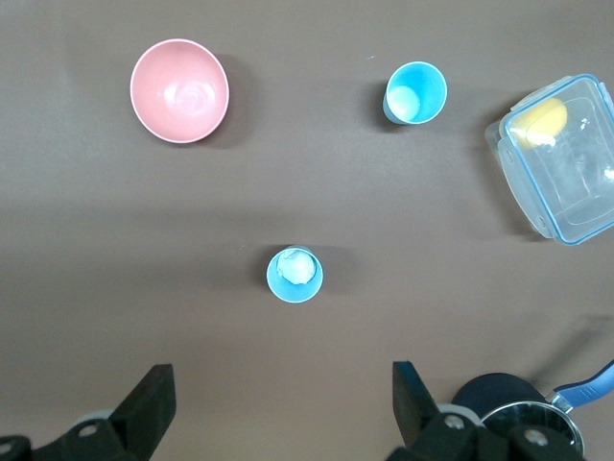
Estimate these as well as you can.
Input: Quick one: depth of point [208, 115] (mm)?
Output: 537
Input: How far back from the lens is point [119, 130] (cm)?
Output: 55.7
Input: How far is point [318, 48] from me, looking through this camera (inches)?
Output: 21.1
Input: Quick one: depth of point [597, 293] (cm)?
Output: 58.4
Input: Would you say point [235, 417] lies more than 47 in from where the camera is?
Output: no
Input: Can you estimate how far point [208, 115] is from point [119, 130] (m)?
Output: 0.143
